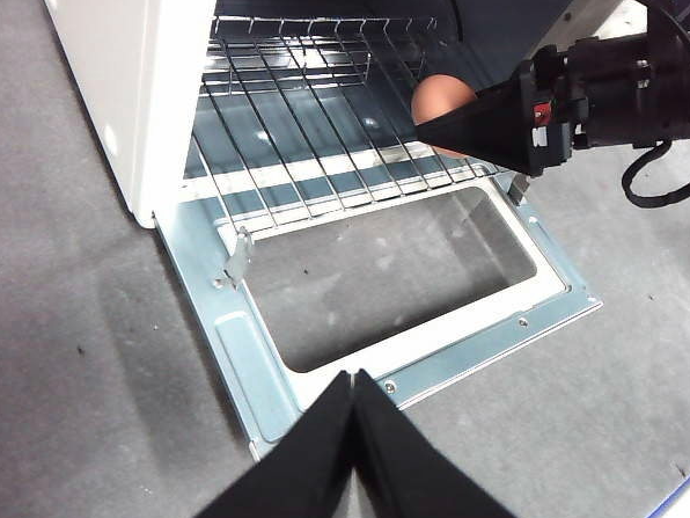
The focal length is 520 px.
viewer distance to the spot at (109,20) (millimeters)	250
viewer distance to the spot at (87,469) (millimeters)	268
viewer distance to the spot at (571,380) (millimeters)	416
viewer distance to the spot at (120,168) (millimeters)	303
